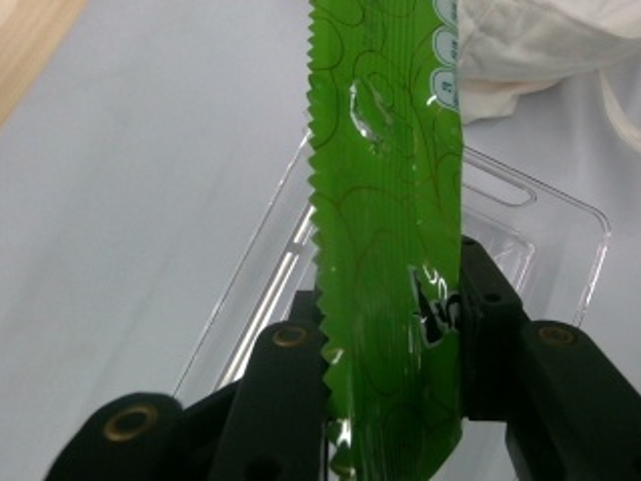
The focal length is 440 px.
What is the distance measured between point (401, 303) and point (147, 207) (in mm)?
243

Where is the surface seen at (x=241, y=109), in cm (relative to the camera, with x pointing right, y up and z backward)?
(-5.2, 8.8, -29.6)

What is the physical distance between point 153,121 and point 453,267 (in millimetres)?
265

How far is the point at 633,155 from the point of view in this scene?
291 millimetres

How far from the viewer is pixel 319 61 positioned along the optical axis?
7.3 cm

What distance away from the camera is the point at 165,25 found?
309 millimetres

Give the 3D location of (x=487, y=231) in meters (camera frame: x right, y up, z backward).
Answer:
(0.112, 0.006, -0.282)

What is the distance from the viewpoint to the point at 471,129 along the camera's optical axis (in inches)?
11.56

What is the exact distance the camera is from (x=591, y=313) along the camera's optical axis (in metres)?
0.274

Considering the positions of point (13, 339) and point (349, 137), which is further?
point (13, 339)

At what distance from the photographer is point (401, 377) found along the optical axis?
7.6 centimetres

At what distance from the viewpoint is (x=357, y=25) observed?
0.077 metres

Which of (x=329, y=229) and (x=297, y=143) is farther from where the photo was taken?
(x=297, y=143)

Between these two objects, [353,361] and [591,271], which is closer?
[353,361]

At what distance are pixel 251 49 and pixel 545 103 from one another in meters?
0.211

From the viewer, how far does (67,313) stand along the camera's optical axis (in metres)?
0.272

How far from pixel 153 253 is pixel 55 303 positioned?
0.063 m

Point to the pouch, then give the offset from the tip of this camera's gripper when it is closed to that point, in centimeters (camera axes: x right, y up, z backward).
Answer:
(387, 201), offset (-0.7, 1.5, 3.5)
